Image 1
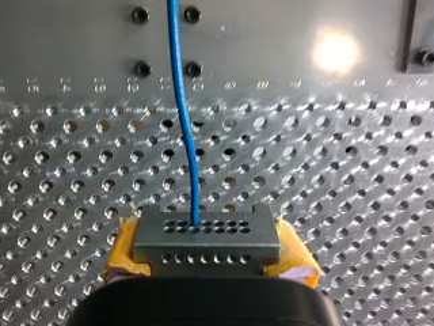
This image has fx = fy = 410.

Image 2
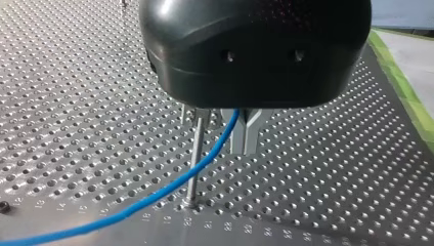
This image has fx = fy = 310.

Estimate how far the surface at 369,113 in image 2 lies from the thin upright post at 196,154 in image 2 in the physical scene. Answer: 34.7 centimeters
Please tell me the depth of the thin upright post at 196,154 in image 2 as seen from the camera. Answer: 27.4 centimeters
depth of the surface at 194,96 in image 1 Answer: 25.4 centimeters
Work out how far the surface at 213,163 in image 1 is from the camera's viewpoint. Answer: 26.8 centimeters
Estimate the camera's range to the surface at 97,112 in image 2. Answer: 40.3 centimeters
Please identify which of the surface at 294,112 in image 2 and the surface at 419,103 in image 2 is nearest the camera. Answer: The surface at 294,112 in image 2
